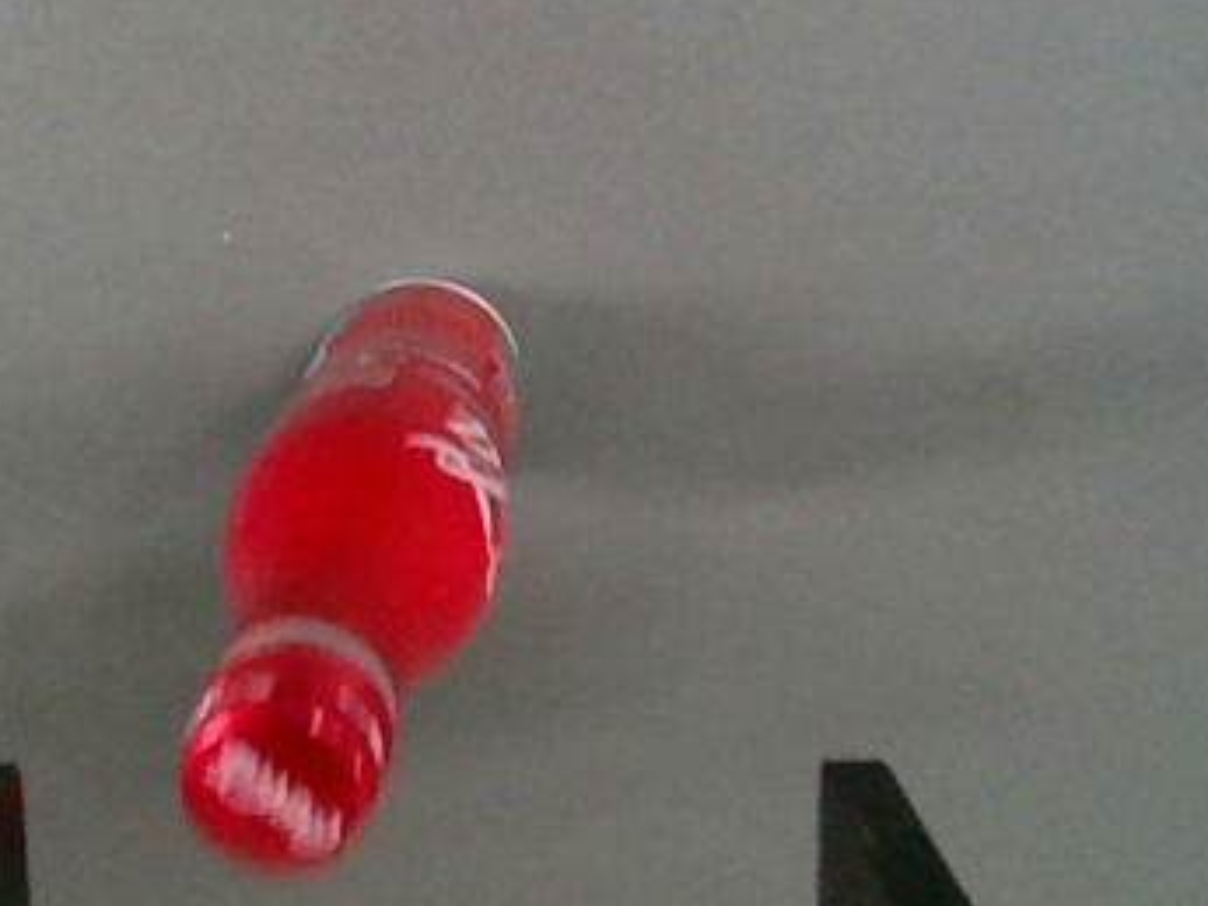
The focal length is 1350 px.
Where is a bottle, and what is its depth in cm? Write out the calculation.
Position in the image: (362, 529)
Edges: (227, 512), (469, 633)
Size in pixels = √((469 − 227)² + (633 − 512)²) = 271 px
True size ≈ 4.6 cm
Distance = focal length × true size ÷ size in pixels = 1350 × 4.6 ÷ 271 = 22.9 cm
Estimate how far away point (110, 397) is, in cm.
34.8
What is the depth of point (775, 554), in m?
0.36
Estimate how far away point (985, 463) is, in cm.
35.0
